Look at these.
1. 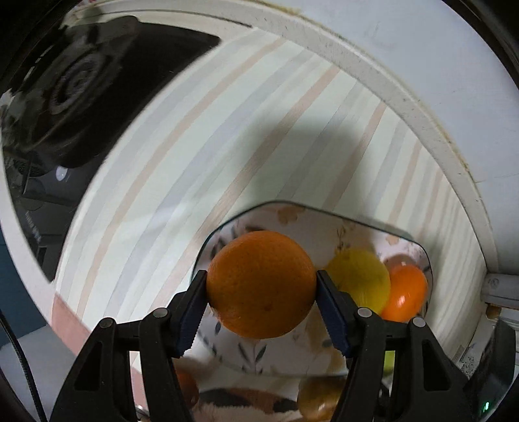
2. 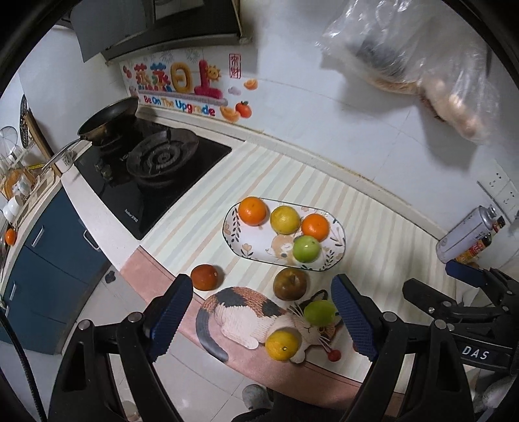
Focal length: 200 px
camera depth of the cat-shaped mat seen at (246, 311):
0.37 m
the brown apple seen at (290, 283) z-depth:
0.35 m
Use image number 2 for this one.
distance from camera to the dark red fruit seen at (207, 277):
0.35 m
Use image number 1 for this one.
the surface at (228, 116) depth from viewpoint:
0.18 m
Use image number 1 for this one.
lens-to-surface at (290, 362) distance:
0.16 m
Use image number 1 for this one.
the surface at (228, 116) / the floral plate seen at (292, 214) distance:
0.12 m
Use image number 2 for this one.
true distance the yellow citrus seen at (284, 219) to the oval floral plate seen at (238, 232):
0.11 m
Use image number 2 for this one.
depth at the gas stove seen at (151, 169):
0.53 m
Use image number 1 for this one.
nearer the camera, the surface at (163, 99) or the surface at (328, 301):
The surface at (328, 301)
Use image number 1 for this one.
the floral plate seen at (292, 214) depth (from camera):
0.16 m
